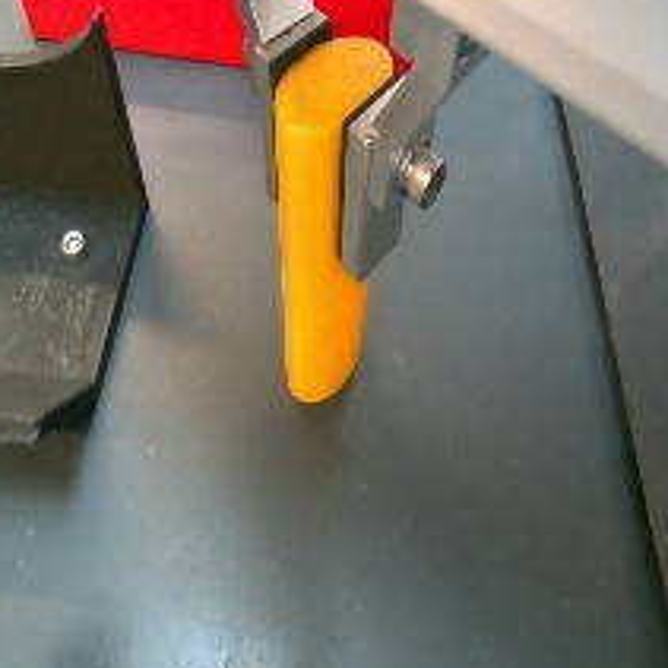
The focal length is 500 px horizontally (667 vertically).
Question: Can you tell how far the spot at pixel (166,172) is from the camera? No need to be exact.
Answer: 238 mm

Question: Looking at this photo, what's the depth of the spot at pixel (492,381)? No need to be exact.
Answer: 207 mm

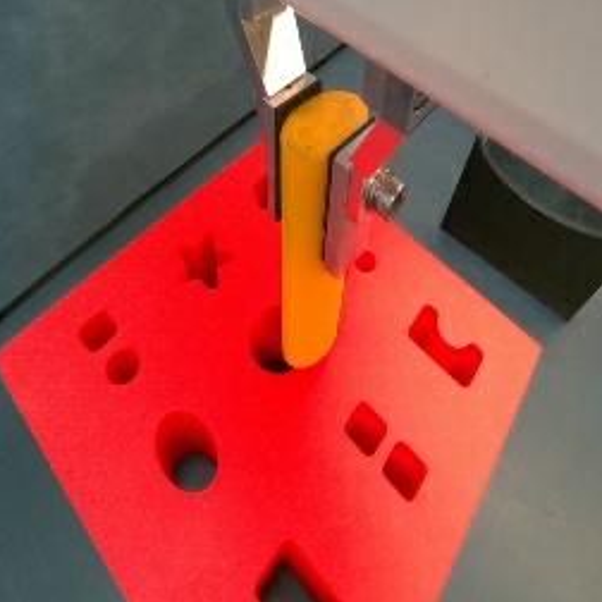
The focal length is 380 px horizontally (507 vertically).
Question: Can you tell how far the spot at pixel (275,91) is from the camera? No need to be exact.
Answer: 127 mm

Question: Looking at this photo, what's the depth of the spot at pixel (359,168)? No need to be exact.
Answer: 107 mm

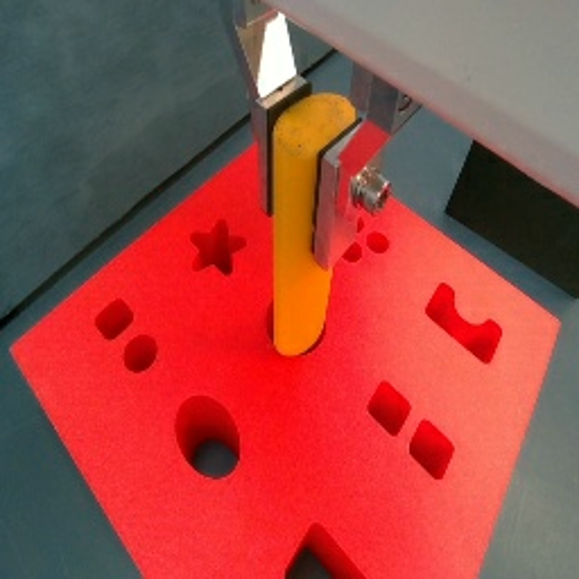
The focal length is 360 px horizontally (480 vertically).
Question: Can you tell how far the spot at pixel (412,496) is from the camera? No need to be exact.
Answer: 166 mm

Question: Looking at this photo, what's the depth of the spot at pixel (215,482)? No need to be exact.
Answer: 165 mm

